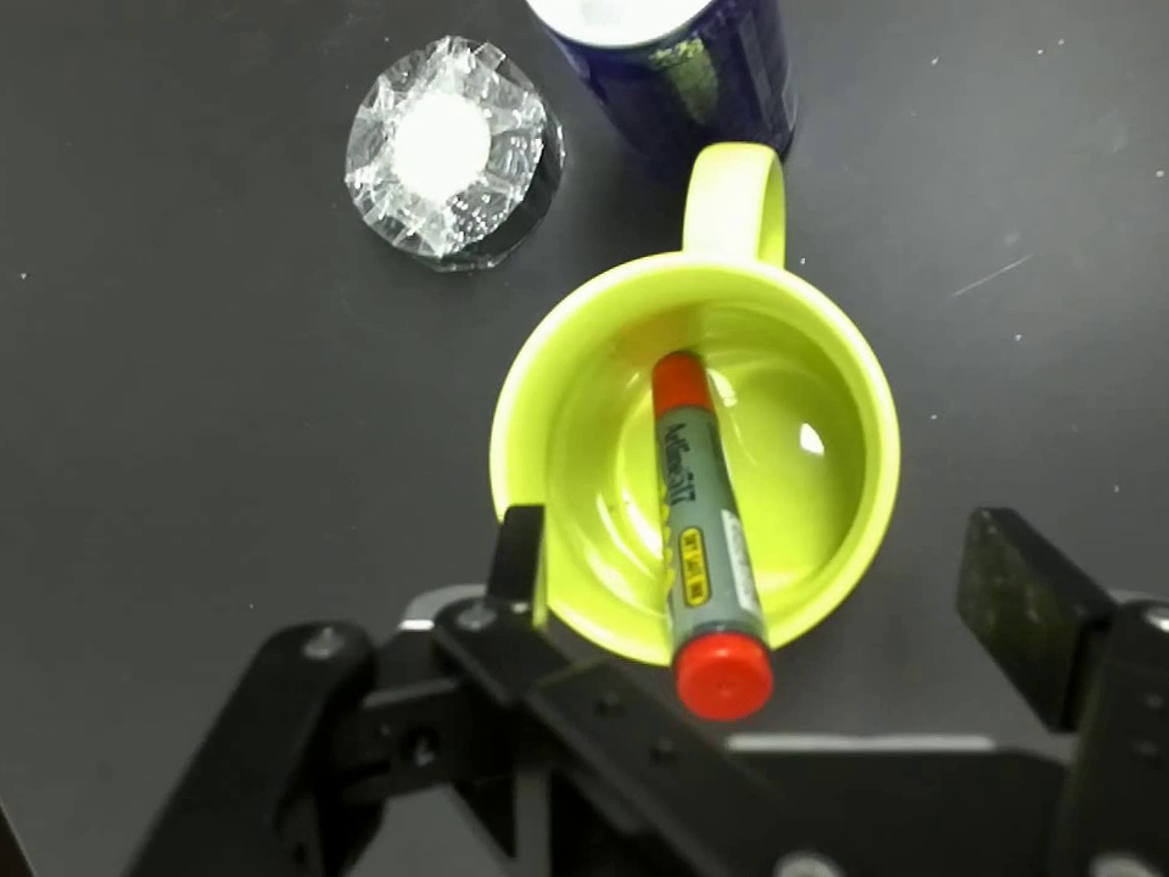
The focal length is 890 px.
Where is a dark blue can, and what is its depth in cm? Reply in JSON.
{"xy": [680, 62], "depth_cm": 19.4}
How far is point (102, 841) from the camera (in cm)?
34.7
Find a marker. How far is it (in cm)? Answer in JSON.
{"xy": [712, 595], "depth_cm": 17.0}
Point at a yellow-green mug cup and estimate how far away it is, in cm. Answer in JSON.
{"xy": [712, 300], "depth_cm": 20.7}
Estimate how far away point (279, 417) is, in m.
0.33
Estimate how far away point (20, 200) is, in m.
0.37
